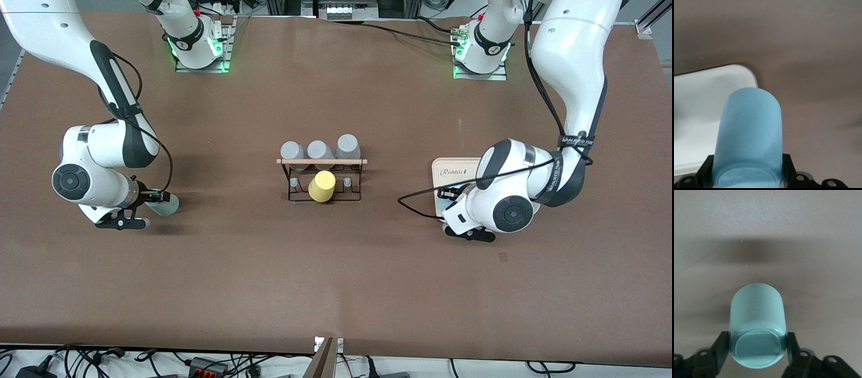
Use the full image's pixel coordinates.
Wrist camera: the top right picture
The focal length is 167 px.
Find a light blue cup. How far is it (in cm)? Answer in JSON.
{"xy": [748, 139], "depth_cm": 13.6}
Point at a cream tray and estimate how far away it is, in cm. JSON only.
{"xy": [693, 114], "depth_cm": 30.8}
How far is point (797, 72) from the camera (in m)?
0.28
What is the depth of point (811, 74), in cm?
28.1
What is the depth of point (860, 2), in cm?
23.2
